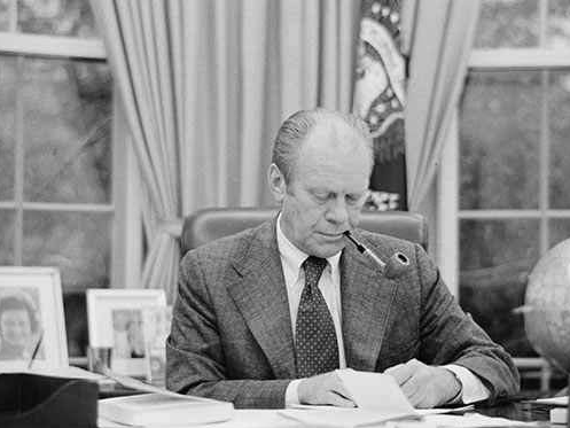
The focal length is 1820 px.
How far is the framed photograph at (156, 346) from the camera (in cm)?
430.0
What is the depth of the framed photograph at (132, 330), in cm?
432.7
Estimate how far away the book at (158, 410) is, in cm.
309.6
